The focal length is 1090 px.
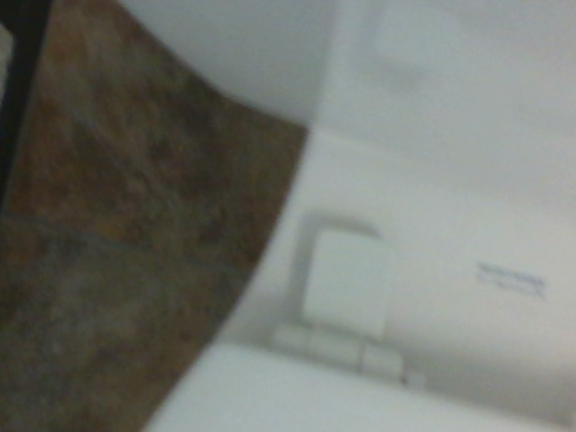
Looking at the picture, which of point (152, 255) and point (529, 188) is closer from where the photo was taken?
point (529, 188)

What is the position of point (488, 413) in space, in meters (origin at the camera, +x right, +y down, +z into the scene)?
(0.081, 0.080, 0.460)

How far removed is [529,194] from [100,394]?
47.4 cm

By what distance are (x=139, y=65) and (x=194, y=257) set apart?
6.55 inches

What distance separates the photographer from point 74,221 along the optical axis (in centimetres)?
88.4

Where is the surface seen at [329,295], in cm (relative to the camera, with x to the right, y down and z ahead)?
(1.9, 3.6, 50.5)

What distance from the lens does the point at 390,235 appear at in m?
0.517

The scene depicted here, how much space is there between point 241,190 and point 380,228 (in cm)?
38.0

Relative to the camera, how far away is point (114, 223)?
2.903ft

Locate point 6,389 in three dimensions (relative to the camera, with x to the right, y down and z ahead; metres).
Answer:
(-0.223, 0.138, 0.865)

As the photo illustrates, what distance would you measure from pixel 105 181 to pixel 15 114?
95 mm

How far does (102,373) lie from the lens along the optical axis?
2.846 ft

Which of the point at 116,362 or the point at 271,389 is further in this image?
the point at 116,362

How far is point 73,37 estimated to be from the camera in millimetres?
899

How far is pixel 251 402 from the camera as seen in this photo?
1.514 ft

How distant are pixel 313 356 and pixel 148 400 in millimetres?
407

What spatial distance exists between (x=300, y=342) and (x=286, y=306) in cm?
2.8

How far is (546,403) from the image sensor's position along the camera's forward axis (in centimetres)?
50.5

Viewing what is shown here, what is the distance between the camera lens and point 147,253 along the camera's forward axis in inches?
34.70

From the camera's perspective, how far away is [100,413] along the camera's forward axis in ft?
2.832

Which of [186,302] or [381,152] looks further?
[186,302]
